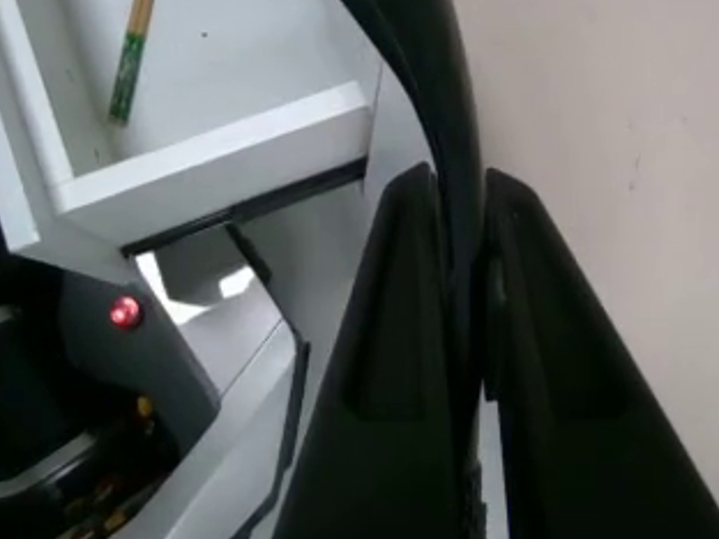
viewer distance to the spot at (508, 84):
17.3cm
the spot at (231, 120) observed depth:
59.7cm
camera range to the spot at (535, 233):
10.3cm
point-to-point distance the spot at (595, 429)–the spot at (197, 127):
55.7cm
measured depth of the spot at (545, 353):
8.7cm
